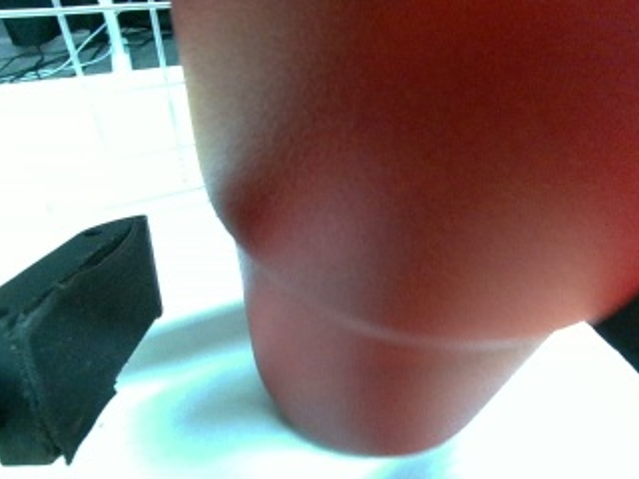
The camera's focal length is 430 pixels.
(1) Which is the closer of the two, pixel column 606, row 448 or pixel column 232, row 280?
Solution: pixel column 606, row 448
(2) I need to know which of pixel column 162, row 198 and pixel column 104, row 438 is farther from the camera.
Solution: pixel column 162, row 198
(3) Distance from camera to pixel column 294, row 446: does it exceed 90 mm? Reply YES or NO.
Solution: YES
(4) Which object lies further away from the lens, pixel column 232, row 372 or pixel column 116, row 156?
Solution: pixel column 116, row 156
